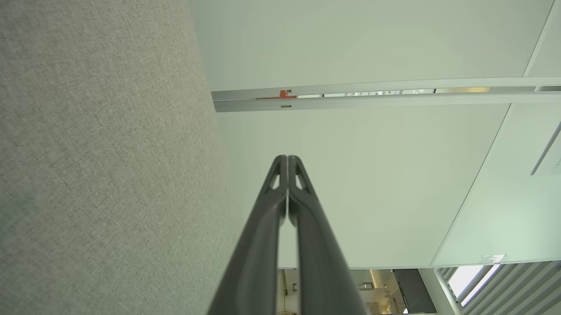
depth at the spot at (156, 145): 22 centimeters
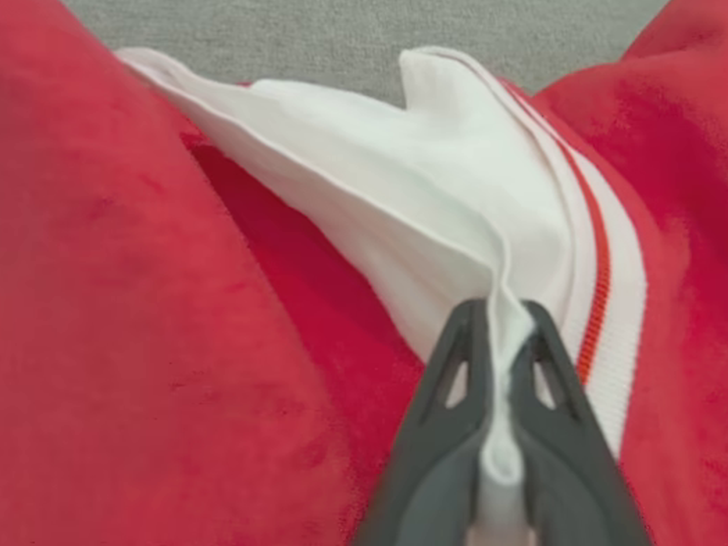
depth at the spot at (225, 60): 21 centimeters
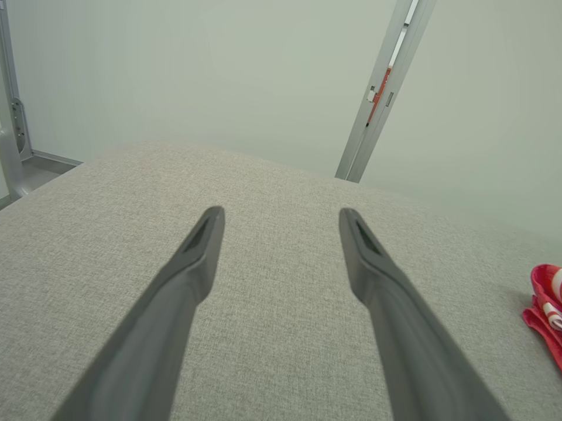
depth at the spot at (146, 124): 82 centimeters
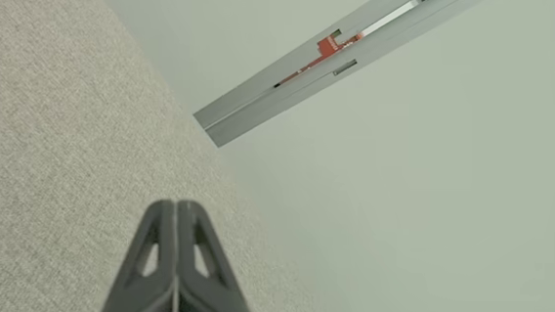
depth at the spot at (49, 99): 25 centimeters
